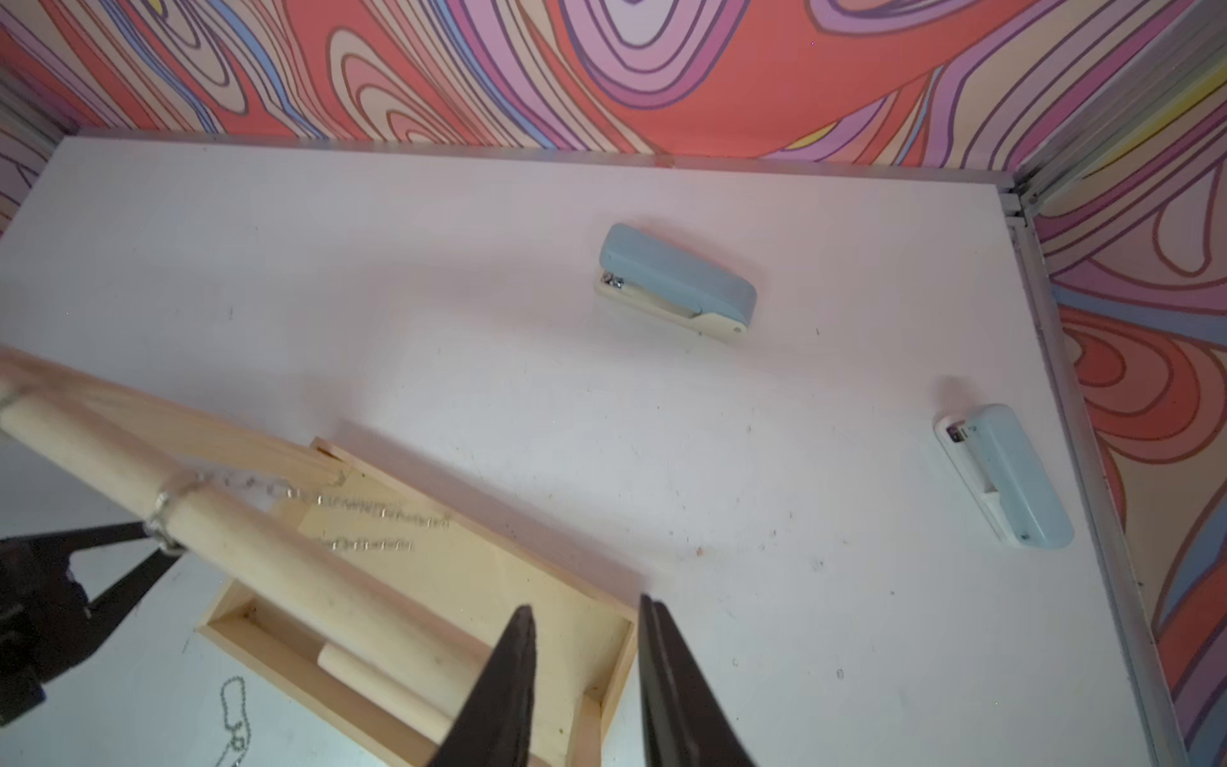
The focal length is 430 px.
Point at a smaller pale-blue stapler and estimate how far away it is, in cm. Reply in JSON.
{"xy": [654, 275], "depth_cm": 37.9}
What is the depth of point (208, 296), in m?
0.450
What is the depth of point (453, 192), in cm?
48.4
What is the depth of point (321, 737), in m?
0.322
